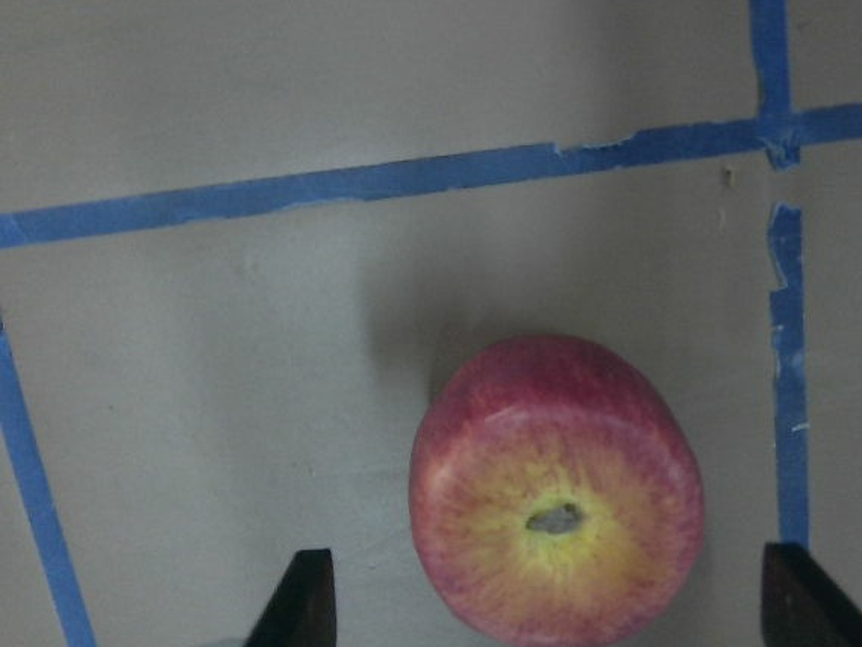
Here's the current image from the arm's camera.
In the eye-in-hand camera, how far vertically is the blue tape grid near (15, 421) from the gripper's approach line? Use centimeters.

1.6 centimetres up

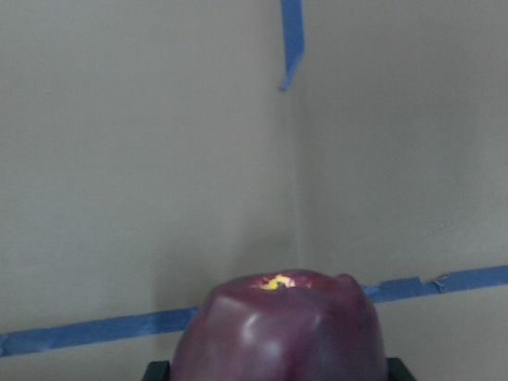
In the eye-in-hand camera, how far vertically is the blue tape grid near (47, 339) from the gripper's approach line? Use centimeters.

0.5 centimetres up

